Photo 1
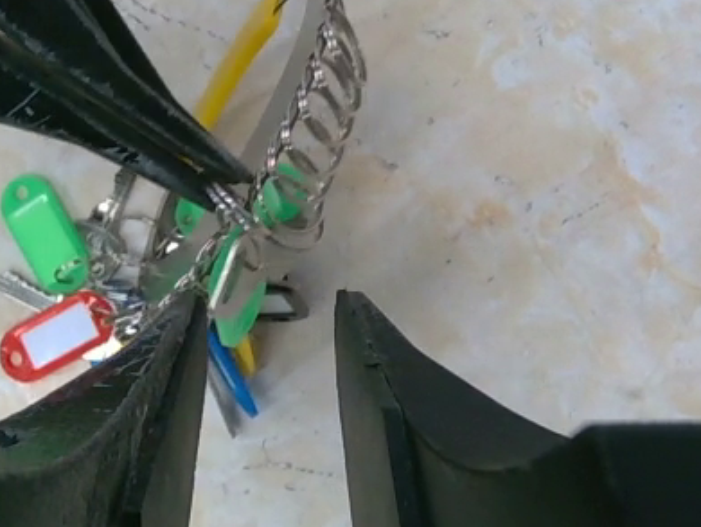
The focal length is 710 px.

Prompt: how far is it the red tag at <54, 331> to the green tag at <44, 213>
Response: approx 4.5 centimeters

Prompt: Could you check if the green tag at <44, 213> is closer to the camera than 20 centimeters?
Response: nope

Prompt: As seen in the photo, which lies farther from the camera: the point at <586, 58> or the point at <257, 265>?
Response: The farther one is the point at <586, 58>.

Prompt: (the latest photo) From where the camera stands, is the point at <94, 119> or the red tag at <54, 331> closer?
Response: The point at <94, 119> is nearer the lens.

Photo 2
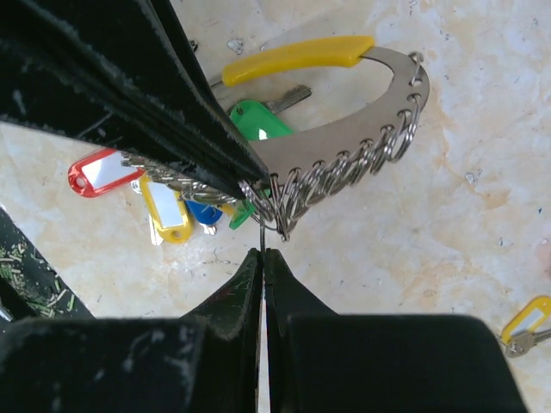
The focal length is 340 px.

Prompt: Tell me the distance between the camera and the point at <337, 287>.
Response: It's roughly 23.6 centimeters from the lens.

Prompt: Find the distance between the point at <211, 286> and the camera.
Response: Somewhere near 22.5 centimeters.

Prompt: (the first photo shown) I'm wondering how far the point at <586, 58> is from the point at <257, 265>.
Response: Looks like 16.6 centimeters.

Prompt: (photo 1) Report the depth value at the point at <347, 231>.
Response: Depth: 26.4 centimeters.

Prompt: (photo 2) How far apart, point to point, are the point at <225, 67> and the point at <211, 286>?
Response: Roughly 13.7 centimeters.

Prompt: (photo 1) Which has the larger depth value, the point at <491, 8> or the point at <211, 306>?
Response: The farther one is the point at <491, 8>.

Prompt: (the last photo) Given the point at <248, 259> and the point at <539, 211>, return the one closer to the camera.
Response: The point at <248, 259> is nearer.

